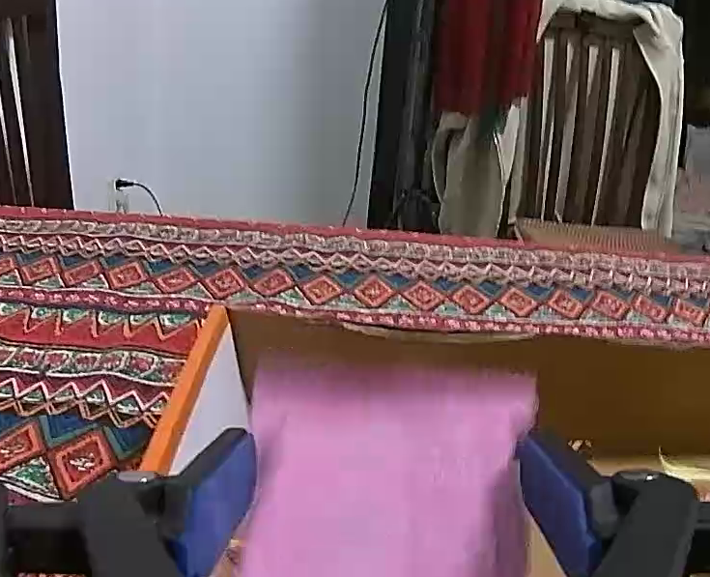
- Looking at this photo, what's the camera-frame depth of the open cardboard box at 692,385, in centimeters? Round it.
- 34 cm
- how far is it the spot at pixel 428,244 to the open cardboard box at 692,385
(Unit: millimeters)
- 303 mm
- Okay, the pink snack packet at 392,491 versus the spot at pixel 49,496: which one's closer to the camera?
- the pink snack packet at 392,491
